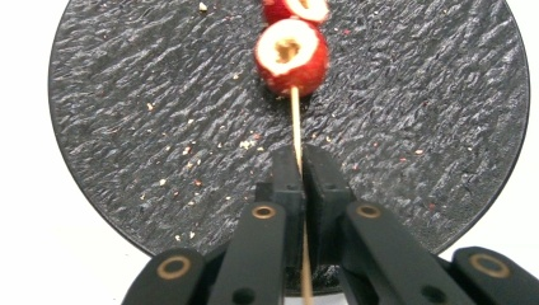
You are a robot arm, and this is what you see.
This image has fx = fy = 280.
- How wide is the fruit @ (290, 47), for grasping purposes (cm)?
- Best guess: 2.6cm.
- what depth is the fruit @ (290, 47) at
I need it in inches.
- Roughly 3.9in from the viewpoint.
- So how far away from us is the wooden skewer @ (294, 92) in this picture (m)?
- 0.101m or so.
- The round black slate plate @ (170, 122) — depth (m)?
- Close to 0.121m.
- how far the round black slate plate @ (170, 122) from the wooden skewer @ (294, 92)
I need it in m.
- Best guess: 0.057m.
